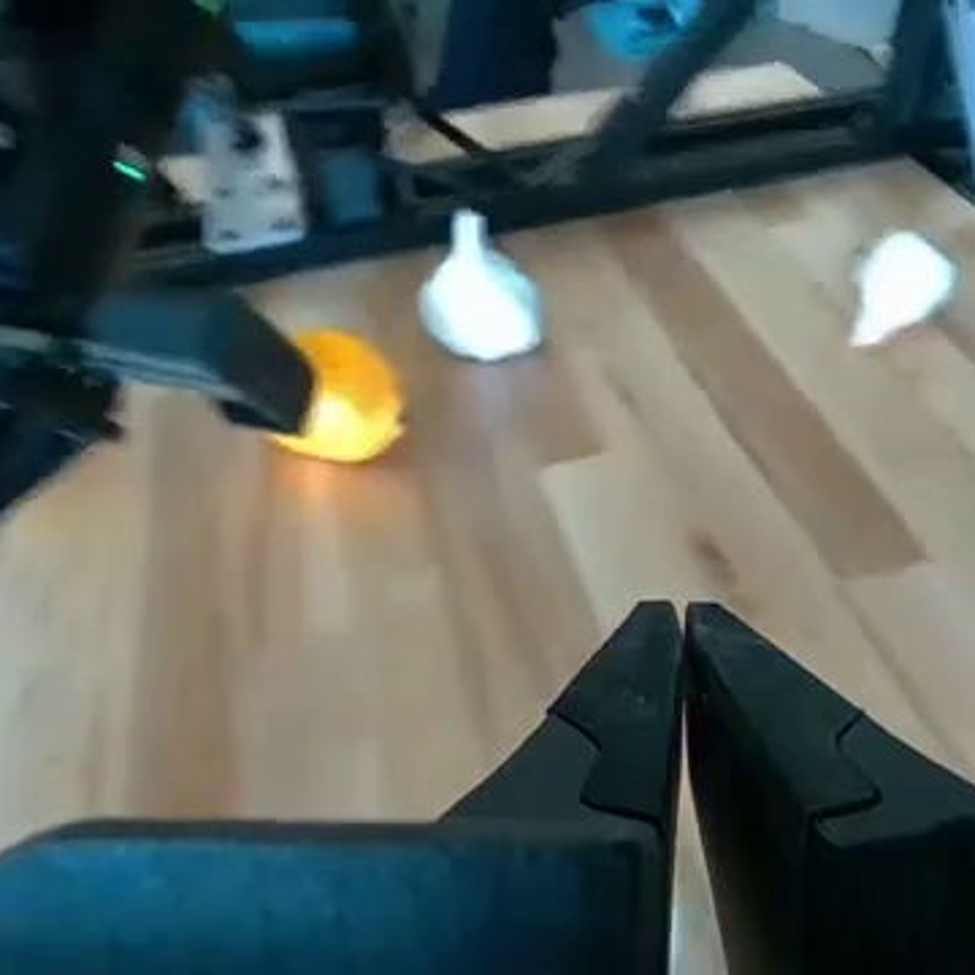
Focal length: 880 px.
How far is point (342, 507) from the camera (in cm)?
37.0
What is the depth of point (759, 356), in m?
0.434
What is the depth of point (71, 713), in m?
0.304
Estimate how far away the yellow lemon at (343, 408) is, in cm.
37.8
